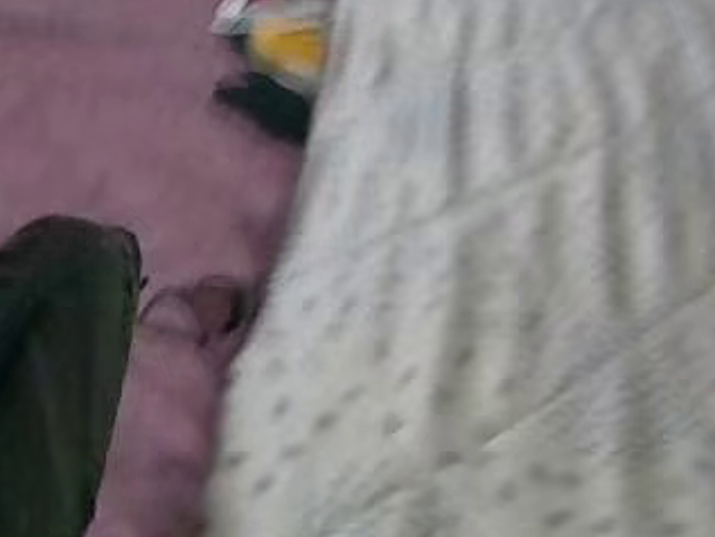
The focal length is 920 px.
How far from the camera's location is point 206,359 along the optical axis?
295mm

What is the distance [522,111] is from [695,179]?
9.0cm

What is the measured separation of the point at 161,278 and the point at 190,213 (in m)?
0.04

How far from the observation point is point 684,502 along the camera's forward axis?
289mm

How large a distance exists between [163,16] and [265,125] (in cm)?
9.6

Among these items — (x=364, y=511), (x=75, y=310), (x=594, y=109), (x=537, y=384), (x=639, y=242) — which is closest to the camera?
(x=75, y=310)

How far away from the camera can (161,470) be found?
26.5 cm

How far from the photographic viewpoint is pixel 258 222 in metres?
0.35

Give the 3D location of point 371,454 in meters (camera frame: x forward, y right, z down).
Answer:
(0.293, 0.004, 0.058)

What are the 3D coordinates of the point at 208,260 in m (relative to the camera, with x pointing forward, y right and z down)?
(0.321, -0.052, -0.003)

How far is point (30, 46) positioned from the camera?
1.345 feet

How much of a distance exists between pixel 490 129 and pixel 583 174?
51 millimetres

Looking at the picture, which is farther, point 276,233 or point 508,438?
point 276,233

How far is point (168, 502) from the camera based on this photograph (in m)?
0.26

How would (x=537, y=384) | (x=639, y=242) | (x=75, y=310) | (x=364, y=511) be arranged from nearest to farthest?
1. (x=75, y=310)
2. (x=364, y=511)
3. (x=537, y=384)
4. (x=639, y=242)

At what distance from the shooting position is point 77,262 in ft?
0.27

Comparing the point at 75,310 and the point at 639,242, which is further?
the point at 639,242

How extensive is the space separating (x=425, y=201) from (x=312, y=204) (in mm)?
48

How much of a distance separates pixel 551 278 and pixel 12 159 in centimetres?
21.2

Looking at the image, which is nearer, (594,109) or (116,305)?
(116,305)

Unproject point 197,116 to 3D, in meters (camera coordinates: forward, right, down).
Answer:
(0.384, -0.067, -0.065)

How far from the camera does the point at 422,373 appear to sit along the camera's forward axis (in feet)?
1.05

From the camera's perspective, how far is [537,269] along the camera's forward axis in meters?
0.36
